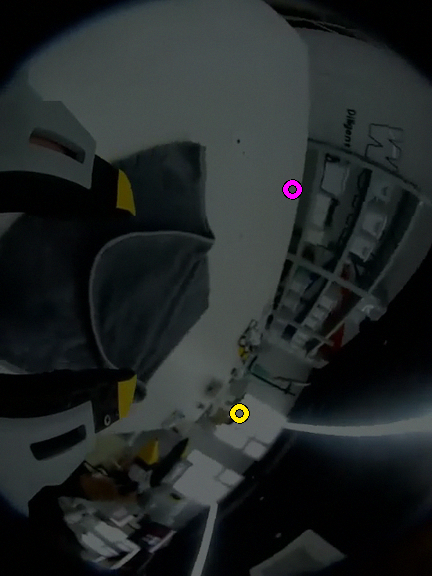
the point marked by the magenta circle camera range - 67 centimetres
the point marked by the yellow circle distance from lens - 485 centimetres
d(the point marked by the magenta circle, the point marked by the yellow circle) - 582 centimetres
